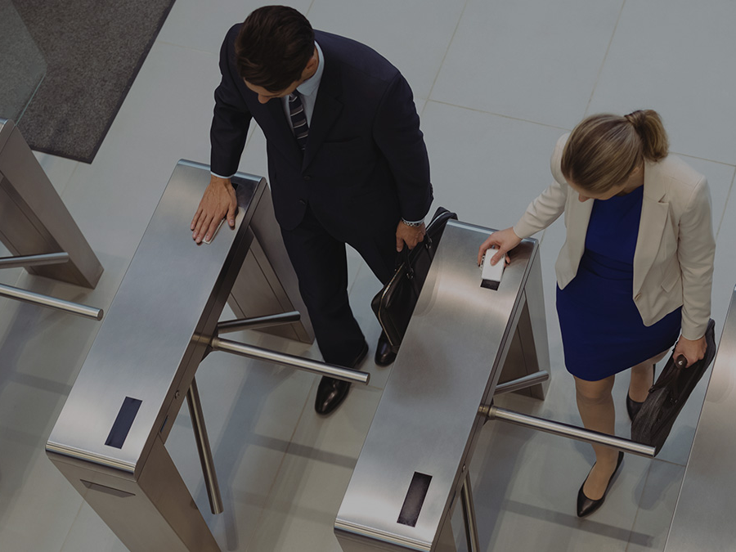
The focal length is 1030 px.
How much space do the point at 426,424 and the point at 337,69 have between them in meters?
0.76

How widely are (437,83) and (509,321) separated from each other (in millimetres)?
1684

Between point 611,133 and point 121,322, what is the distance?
49.3 inches

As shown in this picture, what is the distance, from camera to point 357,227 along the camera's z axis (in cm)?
250

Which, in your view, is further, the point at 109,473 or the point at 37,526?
the point at 37,526

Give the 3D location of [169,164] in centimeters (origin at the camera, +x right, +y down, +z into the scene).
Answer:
(-69, -39, 376)

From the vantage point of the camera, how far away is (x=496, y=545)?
2818 millimetres

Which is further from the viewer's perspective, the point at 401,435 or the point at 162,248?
the point at 162,248

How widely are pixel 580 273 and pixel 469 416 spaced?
1.34 ft

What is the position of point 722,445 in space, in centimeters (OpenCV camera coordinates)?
(73, 35, 205)

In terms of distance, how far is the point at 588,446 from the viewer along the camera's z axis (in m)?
2.94

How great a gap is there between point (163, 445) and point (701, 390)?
1560 millimetres

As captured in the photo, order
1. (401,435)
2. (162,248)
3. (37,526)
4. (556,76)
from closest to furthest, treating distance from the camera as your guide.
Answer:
(401,435) → (162,248) → (37,526) → (556,76)

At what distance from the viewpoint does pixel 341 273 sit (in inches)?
111

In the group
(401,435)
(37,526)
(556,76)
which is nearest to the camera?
(401,435)

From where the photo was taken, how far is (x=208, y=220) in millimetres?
2574

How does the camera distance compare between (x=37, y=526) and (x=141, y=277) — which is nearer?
(x=141, y=277)

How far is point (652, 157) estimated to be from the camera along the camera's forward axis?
1.84 metres

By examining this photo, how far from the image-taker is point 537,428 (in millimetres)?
2249

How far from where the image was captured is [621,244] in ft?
6.76

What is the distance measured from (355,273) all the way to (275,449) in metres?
0.64

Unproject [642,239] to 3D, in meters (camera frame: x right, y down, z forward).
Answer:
(0.54, -0.07, 1.97)

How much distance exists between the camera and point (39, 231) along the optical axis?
327 cm
